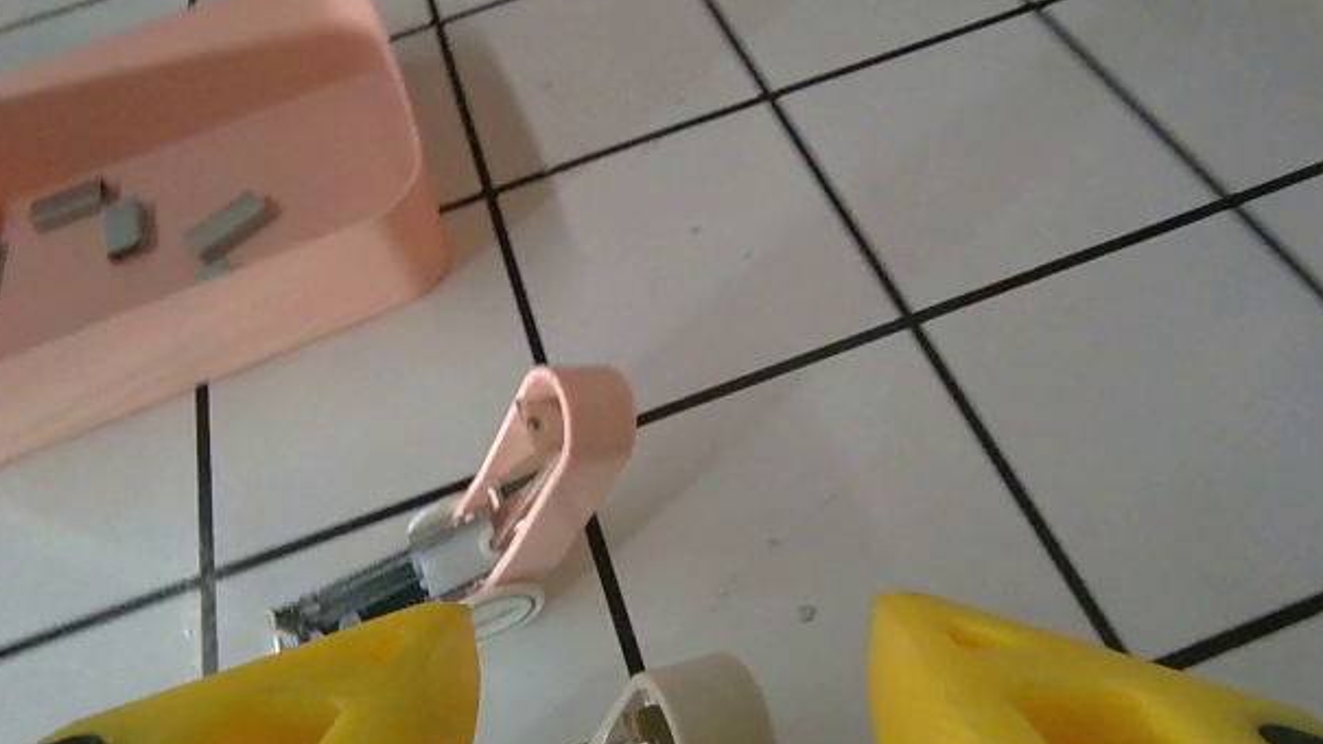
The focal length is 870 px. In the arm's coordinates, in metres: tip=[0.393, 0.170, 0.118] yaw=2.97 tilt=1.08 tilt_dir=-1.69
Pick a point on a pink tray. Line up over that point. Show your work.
Pink tray: at (263, 90)
Going straight down, the gripper lands at: (691, 716)
Gap right in the image ≈ -0.155 m
Gap up in the image ≈ 0.229 m
Image right, in the arm's axes = (cos(yaw), sin(yaw)) = (cos(2.97), sin(2.97)) = (-0.985, 0.171)
Image up, in the arm's axes = (-sin(yaw), cos(yaw)) = (-0.171, -0.985)
Move = gap right × image right + gap up × image up = -0.155 × (-0.985, 0.171) + 0.229 × (-0.171, -0.985) = (0.114, -0.252) m
Target = tip + move = (0.393, 0.170) + (0.114, -0.252) = (0.507, -0.082) m
Length of the move = √(0.114² + (-0.252)²) = 0.277 m
Lined up before the move (within 0.02 m)? 0.277 ≥ 0.02, so no
